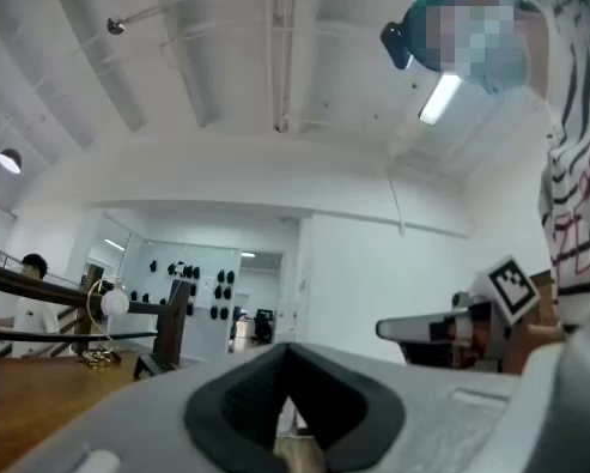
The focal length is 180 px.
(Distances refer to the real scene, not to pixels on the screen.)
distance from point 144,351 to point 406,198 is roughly 5.01m
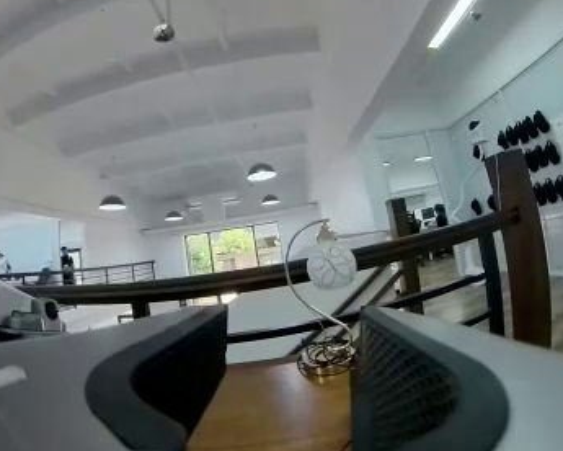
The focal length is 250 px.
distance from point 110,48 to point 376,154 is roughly 4.22m
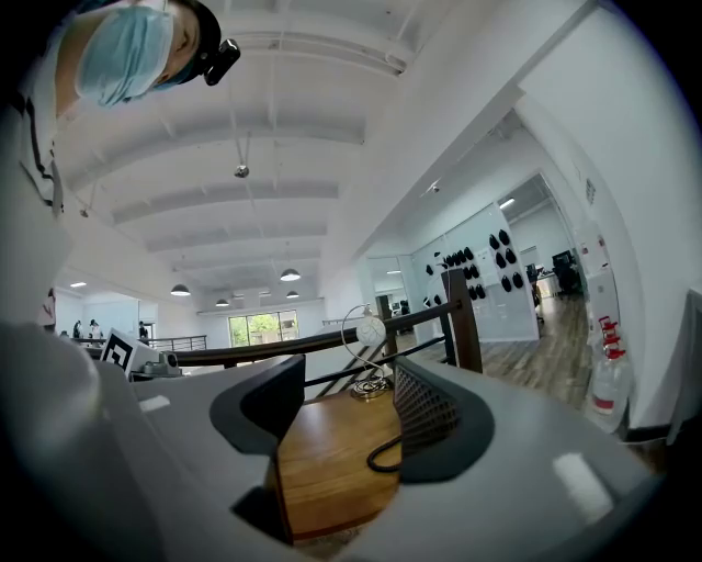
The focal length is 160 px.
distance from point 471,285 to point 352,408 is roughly 3.55m
